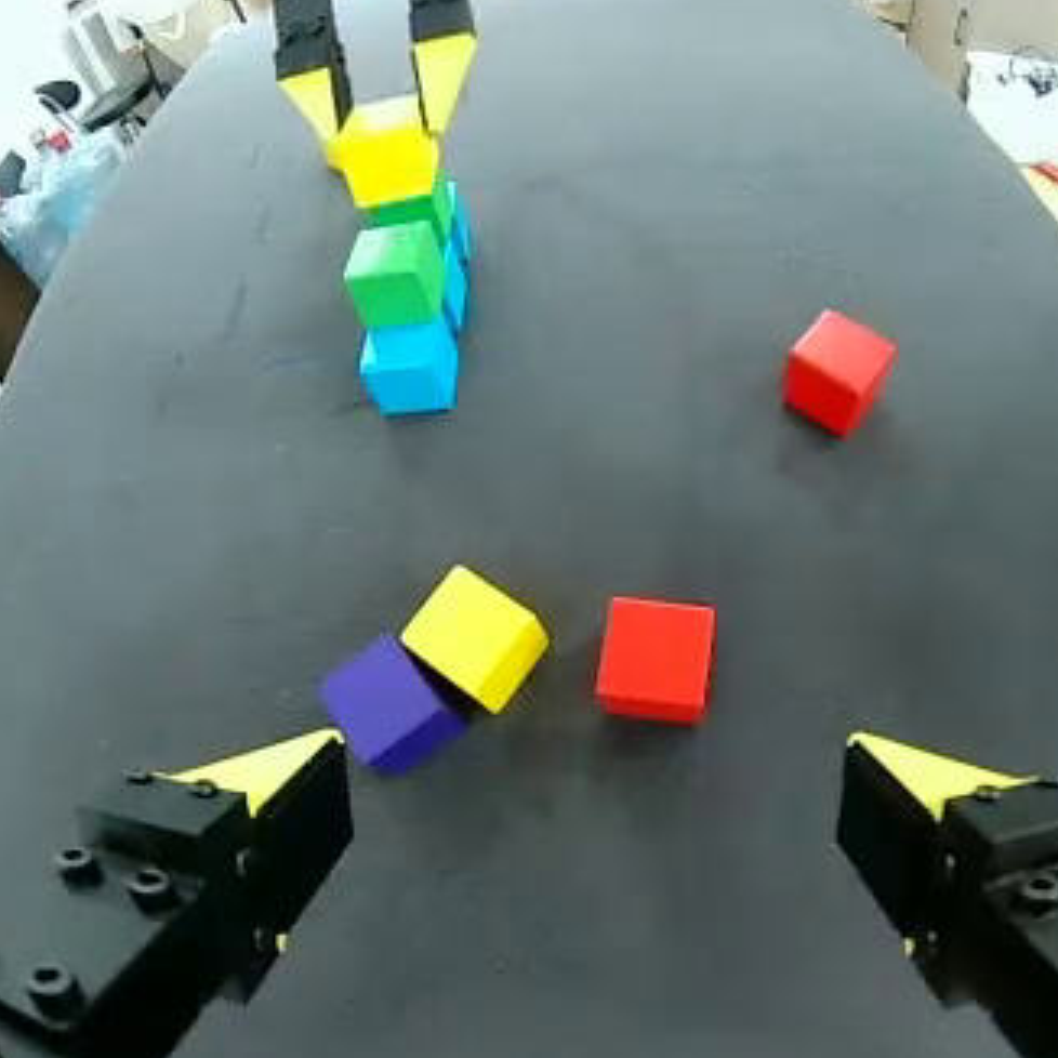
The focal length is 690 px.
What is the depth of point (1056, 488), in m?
0.229
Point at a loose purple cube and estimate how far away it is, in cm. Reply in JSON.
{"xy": [391, 699], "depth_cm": 18.8}
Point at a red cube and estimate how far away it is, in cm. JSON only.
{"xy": [657, 657], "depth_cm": 18.8}
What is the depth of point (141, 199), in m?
0.419
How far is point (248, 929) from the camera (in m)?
0.062
